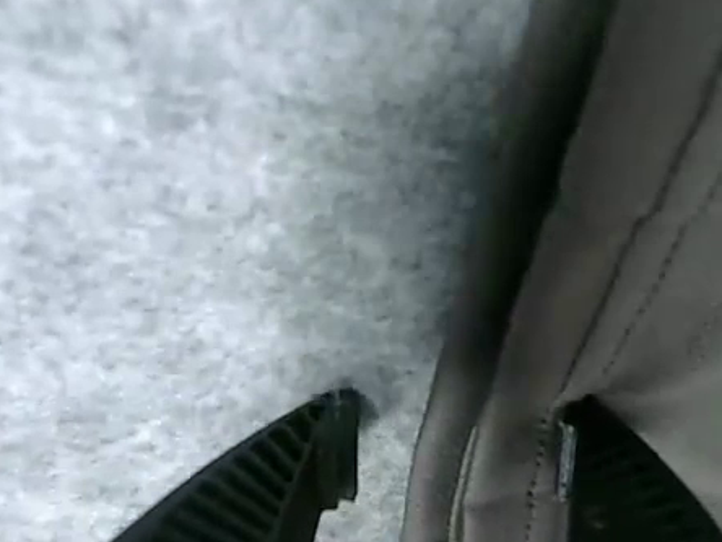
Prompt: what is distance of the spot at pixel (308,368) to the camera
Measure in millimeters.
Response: 109 mm

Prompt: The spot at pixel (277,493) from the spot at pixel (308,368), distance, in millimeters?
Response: 18 mm

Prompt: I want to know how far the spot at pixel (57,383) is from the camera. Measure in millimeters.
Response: 110 mm

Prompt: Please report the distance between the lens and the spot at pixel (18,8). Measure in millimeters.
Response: 74 mm

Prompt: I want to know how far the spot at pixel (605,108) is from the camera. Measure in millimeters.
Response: 83 mm

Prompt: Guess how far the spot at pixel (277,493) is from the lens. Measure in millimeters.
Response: 100 mm

